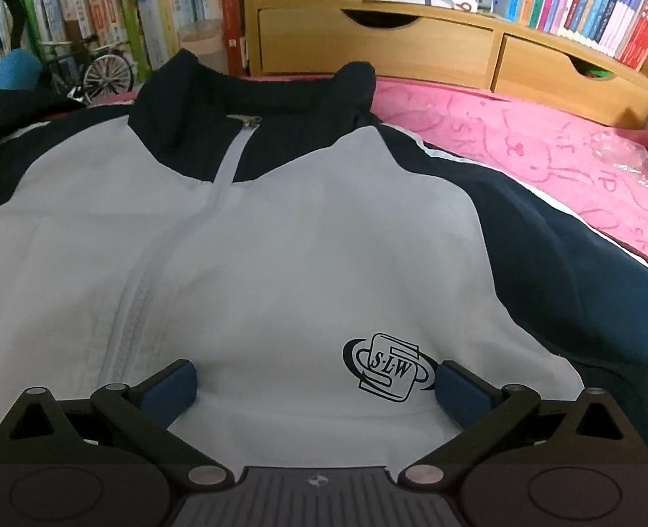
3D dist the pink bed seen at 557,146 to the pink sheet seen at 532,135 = 2.5 centimetres
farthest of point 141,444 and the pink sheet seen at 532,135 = the pink sheet seen at 532,135
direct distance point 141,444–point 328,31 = 32.4 centimetres
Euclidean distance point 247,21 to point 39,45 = 24.3 centimetres
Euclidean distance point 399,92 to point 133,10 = 28.4 centimetres
